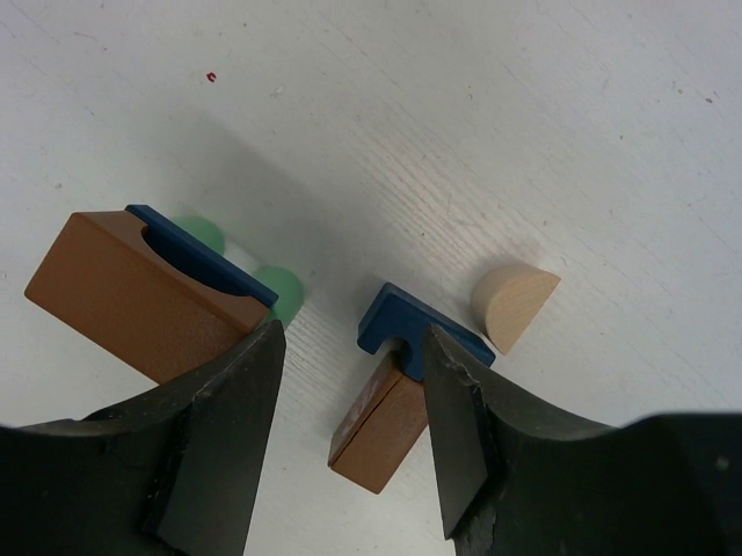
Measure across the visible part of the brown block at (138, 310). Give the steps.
Actual size: about 3.0 cm
Edge pixels: (111, 352), (169, 264)
Apparent size = sqrt((169 - 111)^2 + (352 - 264)^2) = 105 px
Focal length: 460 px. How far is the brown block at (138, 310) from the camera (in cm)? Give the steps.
Distance from the camera = focal length * actual size / apparent size = 460 * 3.0 / 105 = 13.1 cm
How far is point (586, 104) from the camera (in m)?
0.220
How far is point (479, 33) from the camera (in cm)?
21.4
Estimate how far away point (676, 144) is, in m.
0.224
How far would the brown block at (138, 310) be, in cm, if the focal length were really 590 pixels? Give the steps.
Distance from the camera = focal length * actual size / apparent size = 590 * 3.0 / 105 = 16.9 cm
